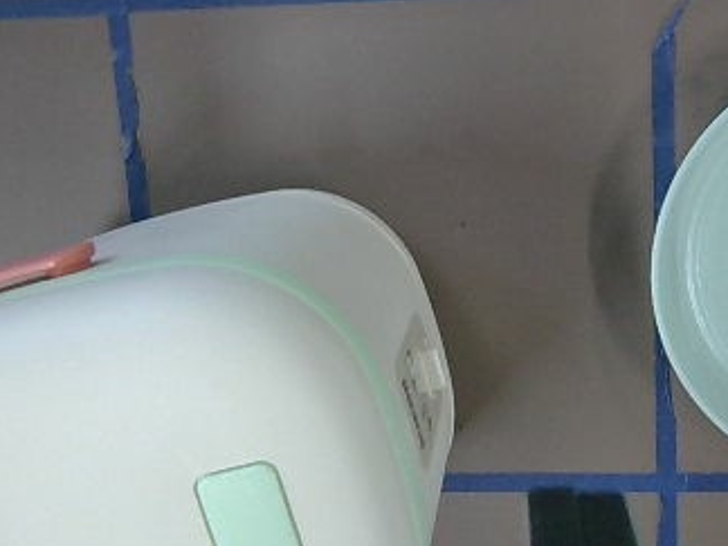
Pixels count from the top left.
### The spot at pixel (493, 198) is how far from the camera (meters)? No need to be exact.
0.47m.

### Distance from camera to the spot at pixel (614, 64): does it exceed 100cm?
No.

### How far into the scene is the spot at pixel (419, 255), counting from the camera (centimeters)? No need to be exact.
49cm.

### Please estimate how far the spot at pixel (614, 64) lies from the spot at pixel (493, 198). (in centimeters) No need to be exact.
8cm.

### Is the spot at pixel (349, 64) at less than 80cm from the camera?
Yes.

